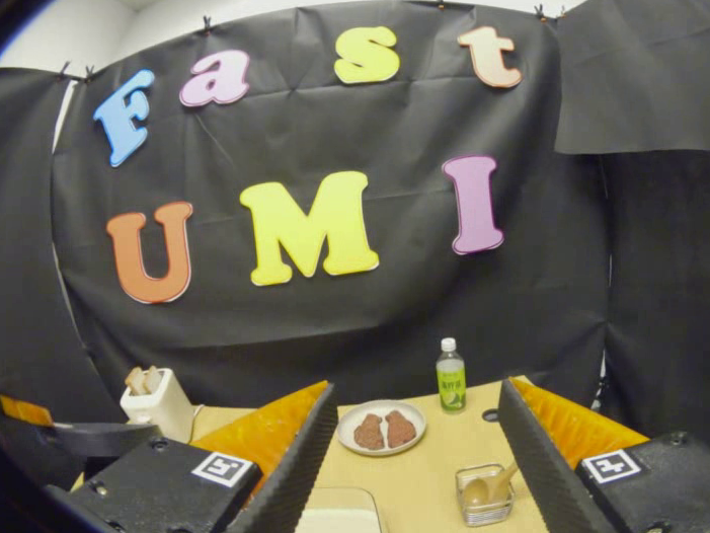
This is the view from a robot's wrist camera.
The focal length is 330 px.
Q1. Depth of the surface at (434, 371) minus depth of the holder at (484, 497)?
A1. 0.604 meters.

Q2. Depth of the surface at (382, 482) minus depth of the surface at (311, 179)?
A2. -0.373 meters.

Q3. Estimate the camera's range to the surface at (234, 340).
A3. 0.892 meters.

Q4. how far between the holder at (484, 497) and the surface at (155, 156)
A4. 1.180 meters.

